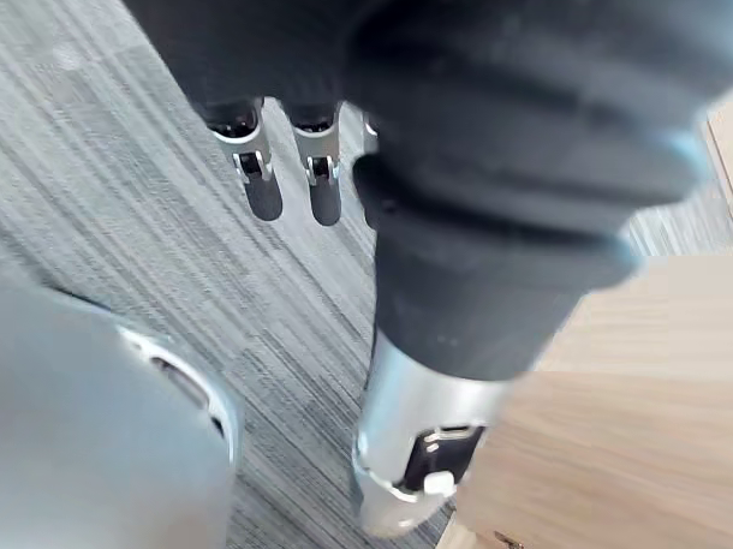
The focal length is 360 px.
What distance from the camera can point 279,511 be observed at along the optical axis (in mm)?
596

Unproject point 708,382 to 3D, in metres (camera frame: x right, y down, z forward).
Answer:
(0.278, 0.088, 0.289)

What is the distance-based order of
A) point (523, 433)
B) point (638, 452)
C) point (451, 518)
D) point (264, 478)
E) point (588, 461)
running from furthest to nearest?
point (451, 518) → point (264, 478) → point (523, 433) → point (588, 461) → point (638, 452)

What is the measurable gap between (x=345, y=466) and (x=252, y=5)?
0.737m

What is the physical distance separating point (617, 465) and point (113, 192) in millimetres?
731

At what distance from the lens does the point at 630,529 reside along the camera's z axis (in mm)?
418

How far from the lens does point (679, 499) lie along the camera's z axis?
352 mm

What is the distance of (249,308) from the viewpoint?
2.023 ft

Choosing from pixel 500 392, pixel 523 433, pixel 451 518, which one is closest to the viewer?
pixel 500 392

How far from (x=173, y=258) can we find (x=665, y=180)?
61.8 centimetres

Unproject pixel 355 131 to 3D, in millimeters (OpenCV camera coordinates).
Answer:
(-24, -305, 790)

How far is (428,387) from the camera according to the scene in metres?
0.067

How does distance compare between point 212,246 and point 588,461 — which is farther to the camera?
point 212,246

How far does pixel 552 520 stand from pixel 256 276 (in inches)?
23.41

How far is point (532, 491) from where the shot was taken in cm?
52.1

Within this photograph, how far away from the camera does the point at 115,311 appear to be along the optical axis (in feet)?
1.687

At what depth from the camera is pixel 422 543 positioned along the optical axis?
2.428 feet

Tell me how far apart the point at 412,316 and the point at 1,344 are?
0.246 metres

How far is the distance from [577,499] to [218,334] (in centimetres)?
56.1

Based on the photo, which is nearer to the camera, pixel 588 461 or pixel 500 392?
pixel 500 392

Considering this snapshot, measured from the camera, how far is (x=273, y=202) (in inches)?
7.65

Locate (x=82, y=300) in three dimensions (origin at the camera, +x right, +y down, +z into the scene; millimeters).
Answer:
(-384, 36, 496)
